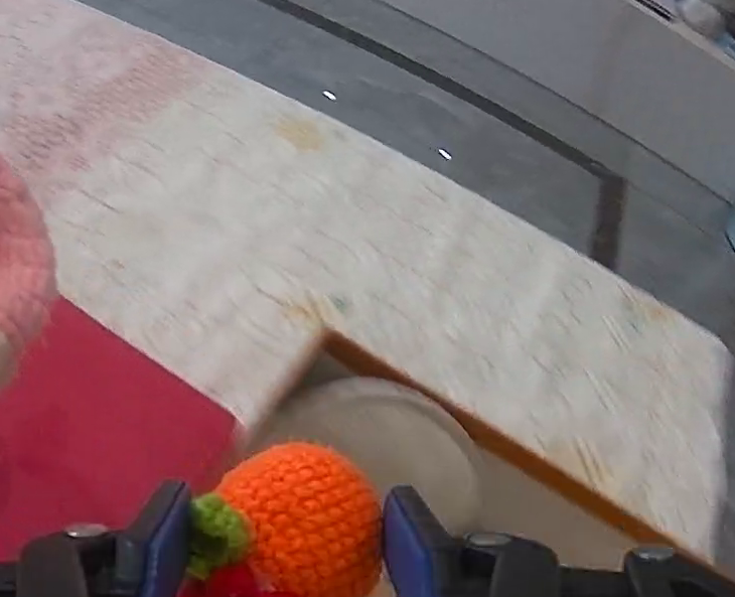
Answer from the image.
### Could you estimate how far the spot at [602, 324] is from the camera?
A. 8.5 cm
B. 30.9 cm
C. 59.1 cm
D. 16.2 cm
C. 59.1 cm

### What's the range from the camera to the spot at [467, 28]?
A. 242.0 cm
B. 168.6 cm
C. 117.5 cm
B. 168.6 cm

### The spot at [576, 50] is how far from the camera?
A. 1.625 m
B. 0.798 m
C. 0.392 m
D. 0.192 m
A. 1.625 m

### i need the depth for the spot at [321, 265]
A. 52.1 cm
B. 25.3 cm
A. 52.1 cm

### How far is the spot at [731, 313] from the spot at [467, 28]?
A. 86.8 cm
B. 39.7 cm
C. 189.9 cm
A. 86.8 cm

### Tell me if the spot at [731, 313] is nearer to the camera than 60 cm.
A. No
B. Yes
A. No

